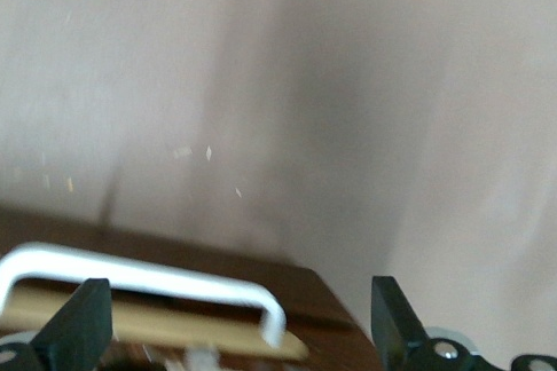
What lateral correction lines the TCP up with the white handle at (48, 261), in cm? Round it. Spell it out. Answer: left eleven centimetres
After a 10 centimetres push forward along its pointing axis, is the end effector still shy of the white handle at (48, 261)? Return a boolean. Answer: false
